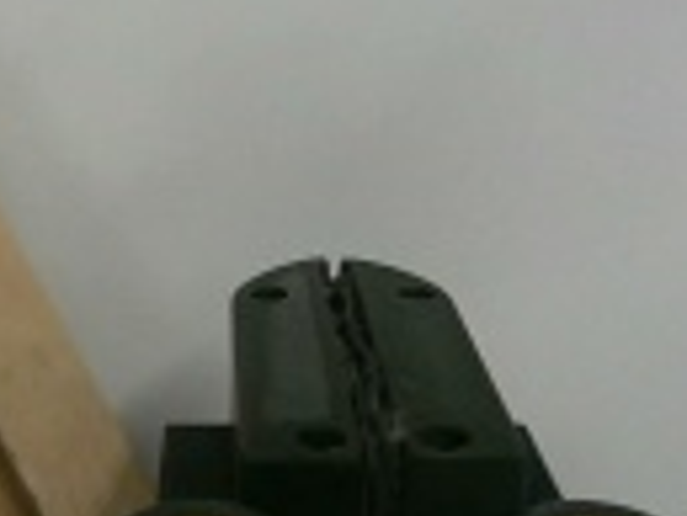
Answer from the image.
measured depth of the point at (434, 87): 15.4 centimeters.
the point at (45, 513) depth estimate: 10.2 centimeters.
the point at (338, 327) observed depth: 10.0 centimeters.
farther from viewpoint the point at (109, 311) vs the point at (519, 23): The point at (519, 23).
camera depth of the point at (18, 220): 13.8 centimeters.
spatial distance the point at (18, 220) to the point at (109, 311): 1.7 centimeters.
